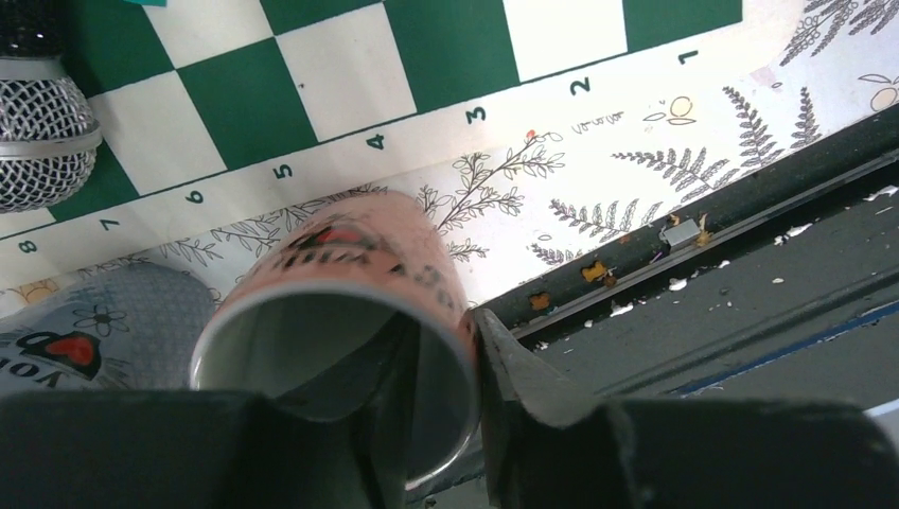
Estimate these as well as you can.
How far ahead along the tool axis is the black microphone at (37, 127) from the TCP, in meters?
0.028 m

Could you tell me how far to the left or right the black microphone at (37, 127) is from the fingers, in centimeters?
left by 11.4 cm

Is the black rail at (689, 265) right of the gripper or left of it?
right

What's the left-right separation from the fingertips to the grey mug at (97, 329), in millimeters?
left by 104 mm

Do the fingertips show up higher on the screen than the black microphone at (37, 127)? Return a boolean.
false

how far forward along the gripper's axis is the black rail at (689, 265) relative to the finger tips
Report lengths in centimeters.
4.3 cm

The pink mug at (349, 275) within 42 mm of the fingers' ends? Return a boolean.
false

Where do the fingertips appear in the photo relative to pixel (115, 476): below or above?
above

